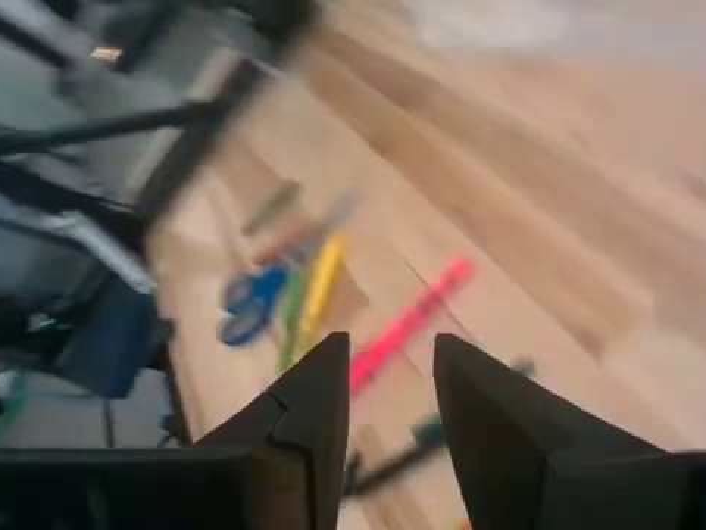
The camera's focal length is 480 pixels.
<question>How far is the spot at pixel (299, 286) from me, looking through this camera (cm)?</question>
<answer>roughly 43.6 centimeters</answer>
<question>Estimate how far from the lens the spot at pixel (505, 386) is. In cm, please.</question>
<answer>roughly 7.8 centimeters</answer>
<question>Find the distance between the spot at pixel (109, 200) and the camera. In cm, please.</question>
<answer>roughly 70.0 centimeters</answer>
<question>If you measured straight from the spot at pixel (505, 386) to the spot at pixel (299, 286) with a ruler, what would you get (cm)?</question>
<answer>roughly 36.6 centimeters</answer>
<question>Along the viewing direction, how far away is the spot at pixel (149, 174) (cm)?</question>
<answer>roughly 72.4 centimeters</answer>
